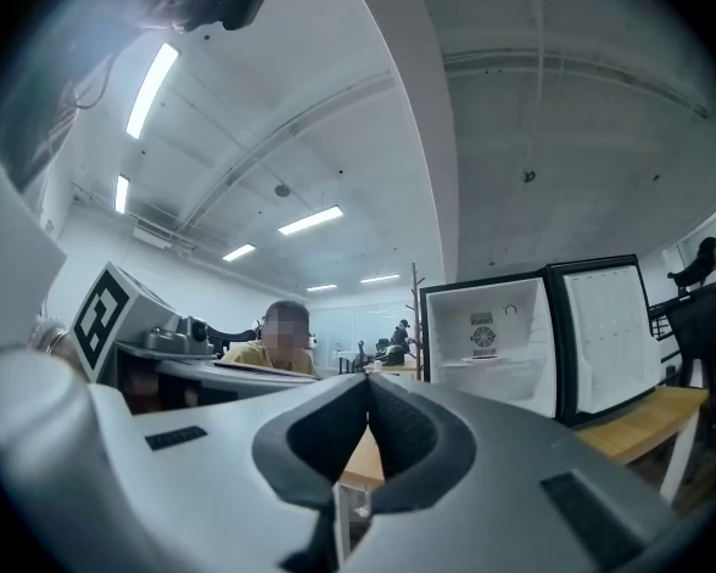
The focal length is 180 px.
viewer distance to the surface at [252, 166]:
221cm
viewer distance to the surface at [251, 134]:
175cm
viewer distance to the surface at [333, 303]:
608cm
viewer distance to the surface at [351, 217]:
352cm
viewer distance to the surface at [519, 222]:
284cm
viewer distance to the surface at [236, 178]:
238cm
